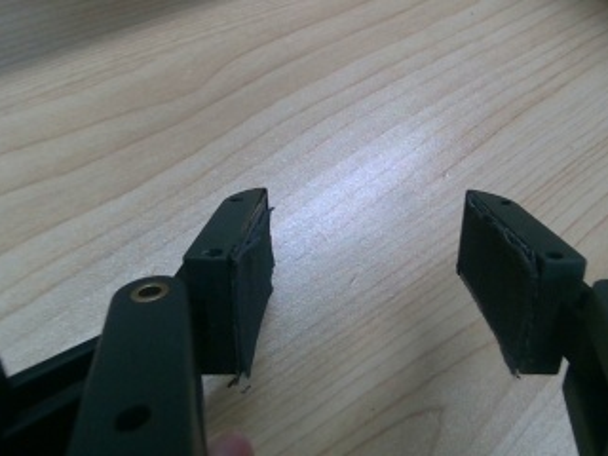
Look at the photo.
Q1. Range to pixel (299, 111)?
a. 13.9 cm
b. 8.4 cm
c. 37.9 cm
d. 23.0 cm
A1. a

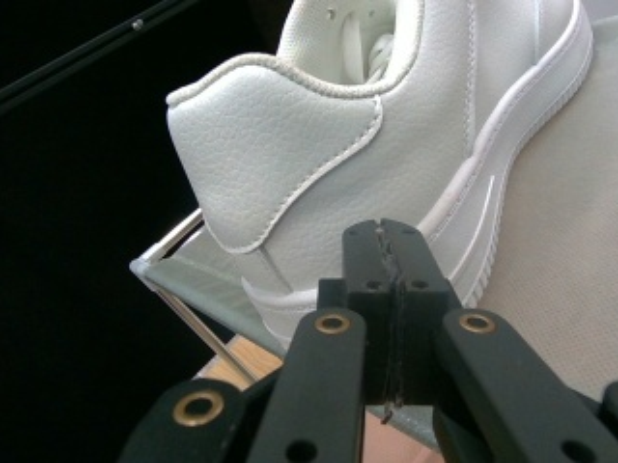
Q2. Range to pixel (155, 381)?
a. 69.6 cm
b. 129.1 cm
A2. b

